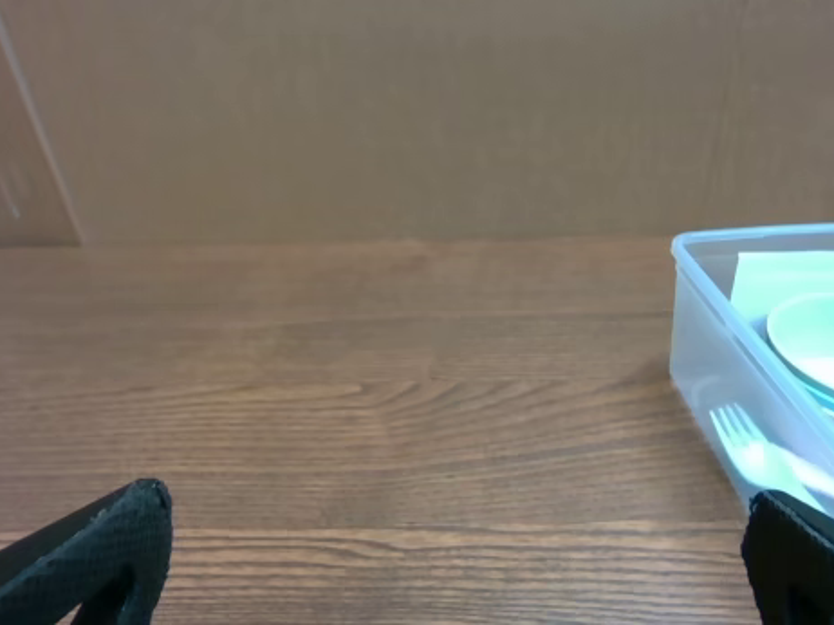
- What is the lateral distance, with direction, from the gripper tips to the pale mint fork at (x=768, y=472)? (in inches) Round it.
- 6 in to the right
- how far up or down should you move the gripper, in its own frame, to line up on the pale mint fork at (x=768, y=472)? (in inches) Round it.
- 5 in down
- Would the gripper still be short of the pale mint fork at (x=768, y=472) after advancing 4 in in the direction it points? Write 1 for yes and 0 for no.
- 1
